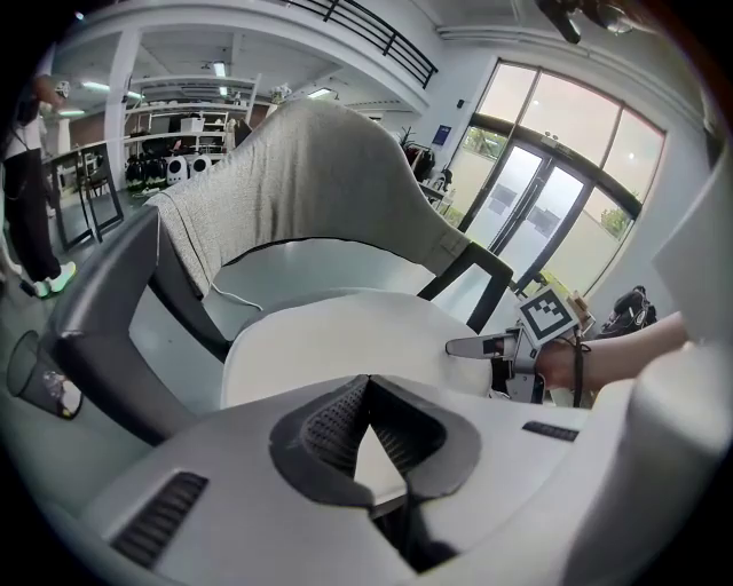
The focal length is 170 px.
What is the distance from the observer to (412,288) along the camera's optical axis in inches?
54.08

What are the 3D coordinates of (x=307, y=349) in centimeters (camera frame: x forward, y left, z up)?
(24.3, 8.8, -8.6)

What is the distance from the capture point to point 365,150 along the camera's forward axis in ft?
0.925

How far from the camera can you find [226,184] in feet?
0.453

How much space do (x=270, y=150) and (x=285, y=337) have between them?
0.274 meters

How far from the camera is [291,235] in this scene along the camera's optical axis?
0.288 m

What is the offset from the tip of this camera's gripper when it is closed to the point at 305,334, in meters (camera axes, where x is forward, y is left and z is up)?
(0.146, 0.103, -0.013)

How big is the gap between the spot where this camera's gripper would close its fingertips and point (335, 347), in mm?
163

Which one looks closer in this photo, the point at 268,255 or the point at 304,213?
the point at 304,213

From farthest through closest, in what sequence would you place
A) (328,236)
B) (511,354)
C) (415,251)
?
(415,251) → (328,236) → (511,354)

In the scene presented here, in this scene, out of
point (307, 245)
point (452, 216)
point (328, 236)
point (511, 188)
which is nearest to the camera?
point (328, 236)

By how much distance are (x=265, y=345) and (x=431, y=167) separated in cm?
393.1

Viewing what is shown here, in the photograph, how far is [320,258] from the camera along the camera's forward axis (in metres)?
1.237

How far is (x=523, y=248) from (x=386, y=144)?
3.462 meters

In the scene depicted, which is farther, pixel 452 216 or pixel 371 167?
pixel 452 216

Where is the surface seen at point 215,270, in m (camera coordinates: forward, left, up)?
(0.161, 0.173, 0.025)

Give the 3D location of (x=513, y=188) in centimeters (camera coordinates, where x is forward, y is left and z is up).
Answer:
(223.8, -260.7, 185.0)

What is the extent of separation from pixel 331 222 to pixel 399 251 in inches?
6.45

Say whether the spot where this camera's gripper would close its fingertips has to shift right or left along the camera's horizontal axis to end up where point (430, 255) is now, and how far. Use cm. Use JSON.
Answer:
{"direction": "right", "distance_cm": 13.5}

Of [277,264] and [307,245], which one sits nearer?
[277,264]

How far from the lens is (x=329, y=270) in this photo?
115.9 cm

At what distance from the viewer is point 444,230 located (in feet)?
1.126

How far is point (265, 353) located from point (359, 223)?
11.64 inches

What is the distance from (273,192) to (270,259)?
92.9 cm

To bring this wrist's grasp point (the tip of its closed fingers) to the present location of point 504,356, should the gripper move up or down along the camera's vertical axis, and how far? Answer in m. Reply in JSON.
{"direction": "down", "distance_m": 0.047}

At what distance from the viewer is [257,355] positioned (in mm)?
208

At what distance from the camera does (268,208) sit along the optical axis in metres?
0.228
